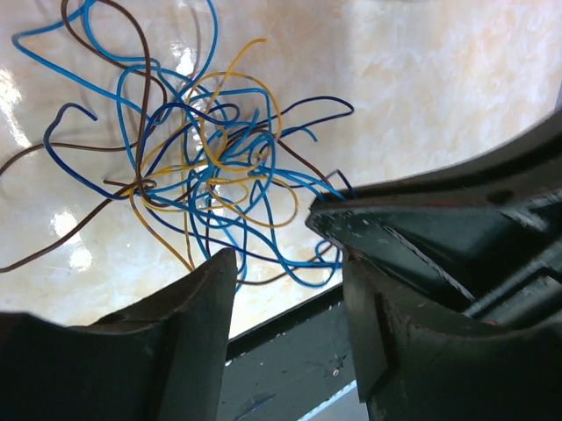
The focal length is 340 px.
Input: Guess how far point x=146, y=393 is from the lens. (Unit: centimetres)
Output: 6.1cm
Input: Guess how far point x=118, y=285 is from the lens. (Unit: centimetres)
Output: 20.1cm
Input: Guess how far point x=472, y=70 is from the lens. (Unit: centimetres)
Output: 31.1cm
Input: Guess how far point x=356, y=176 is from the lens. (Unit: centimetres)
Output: 27.6cm
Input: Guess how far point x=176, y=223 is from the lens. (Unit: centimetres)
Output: 20.7cm
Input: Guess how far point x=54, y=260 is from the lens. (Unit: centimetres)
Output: 17.7cm
